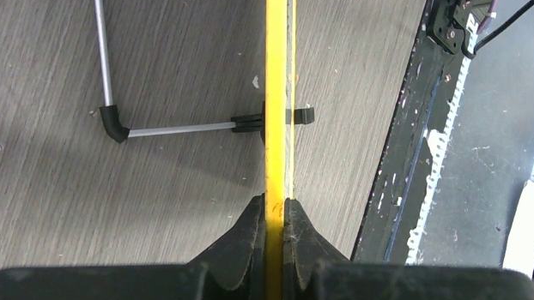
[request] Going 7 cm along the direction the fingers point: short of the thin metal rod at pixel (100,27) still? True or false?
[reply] true
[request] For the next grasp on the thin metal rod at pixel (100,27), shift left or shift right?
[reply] left
